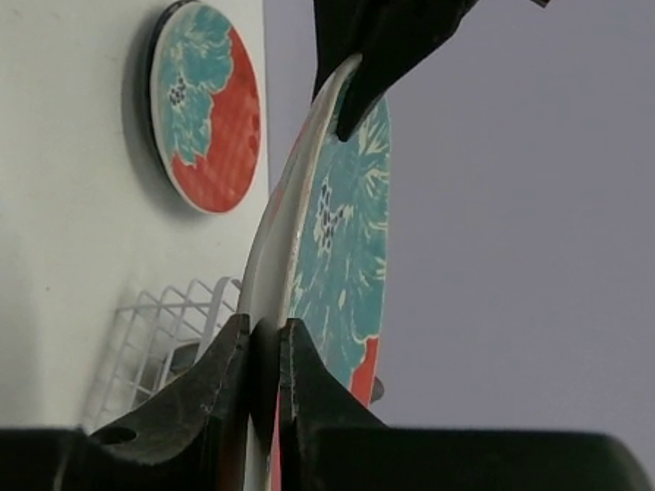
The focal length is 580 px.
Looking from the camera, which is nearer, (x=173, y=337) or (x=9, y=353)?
(x=9, y=353)

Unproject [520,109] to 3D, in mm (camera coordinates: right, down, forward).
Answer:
(232, -164, 709)

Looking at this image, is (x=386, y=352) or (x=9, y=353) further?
(x=386, y=352)

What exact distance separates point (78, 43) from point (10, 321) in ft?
0.757

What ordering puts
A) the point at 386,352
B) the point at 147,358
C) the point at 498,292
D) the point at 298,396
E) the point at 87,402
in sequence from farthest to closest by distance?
the point at 386,352
the point at 498,292
the point at 147,358
the point at 87,402
the point at 298,396

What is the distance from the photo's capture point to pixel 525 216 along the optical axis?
2.366ft

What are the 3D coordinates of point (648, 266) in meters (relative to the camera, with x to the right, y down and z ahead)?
(0.370, 0.024, 0.685)

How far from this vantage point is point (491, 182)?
0.728 metres

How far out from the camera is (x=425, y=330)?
30.43 inches

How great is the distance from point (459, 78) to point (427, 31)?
1.895 feet

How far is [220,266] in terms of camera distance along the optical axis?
0.688 metres

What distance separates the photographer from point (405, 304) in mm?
777

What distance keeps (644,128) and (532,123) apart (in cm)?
11.8

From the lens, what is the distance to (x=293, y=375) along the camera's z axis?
0.324 ft

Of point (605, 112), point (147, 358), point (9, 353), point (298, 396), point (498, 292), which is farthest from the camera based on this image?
point (498, 292)

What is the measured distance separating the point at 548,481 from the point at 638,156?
2.419 ft

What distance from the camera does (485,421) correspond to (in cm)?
76.2

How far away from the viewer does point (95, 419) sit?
1.590 feet

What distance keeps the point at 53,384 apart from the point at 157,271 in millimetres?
161

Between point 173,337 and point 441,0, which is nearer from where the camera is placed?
point 441,0

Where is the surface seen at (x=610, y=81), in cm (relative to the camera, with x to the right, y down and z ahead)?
(32.2, -18.7, 67.7)

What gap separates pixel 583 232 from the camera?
2.305 ft

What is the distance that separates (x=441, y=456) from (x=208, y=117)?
61.9 cm
